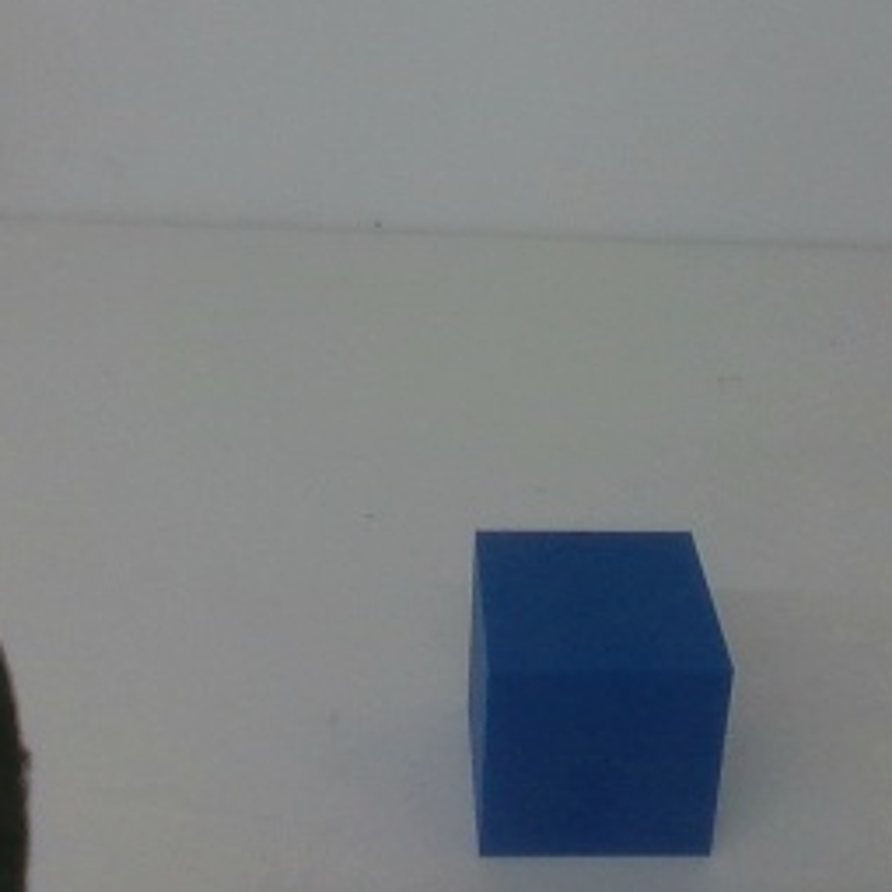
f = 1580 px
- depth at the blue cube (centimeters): 32.2
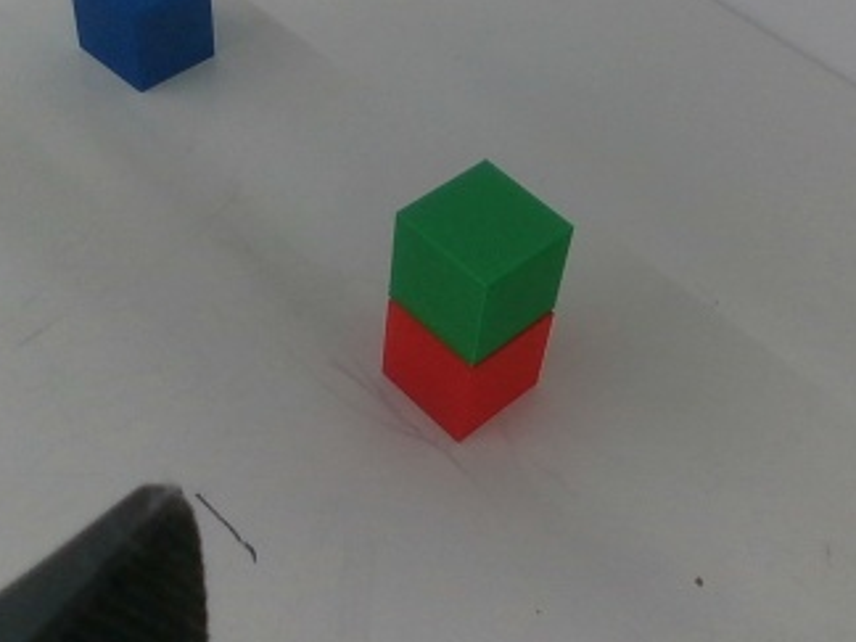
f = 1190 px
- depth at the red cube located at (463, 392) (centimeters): 48.6
